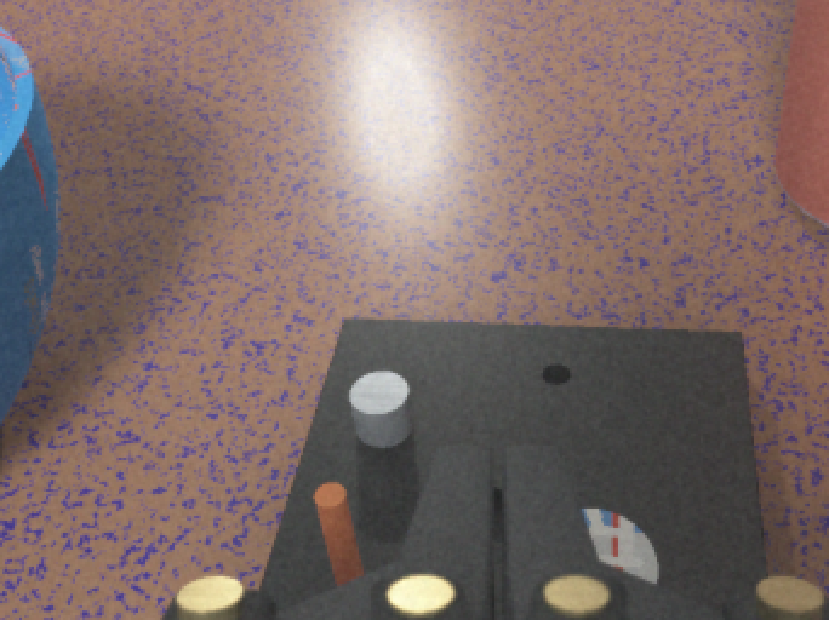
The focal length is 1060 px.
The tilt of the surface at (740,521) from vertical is 90°.
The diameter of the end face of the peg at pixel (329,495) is 0.5 cm.
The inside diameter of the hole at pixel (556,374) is 0.6 cm.
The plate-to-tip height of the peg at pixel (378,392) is 1.0 cm.
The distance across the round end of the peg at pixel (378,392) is 1.2 cm.
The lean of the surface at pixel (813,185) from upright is 0°.
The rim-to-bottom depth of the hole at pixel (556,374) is 0.4 cm.
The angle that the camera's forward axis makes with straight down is 48°.
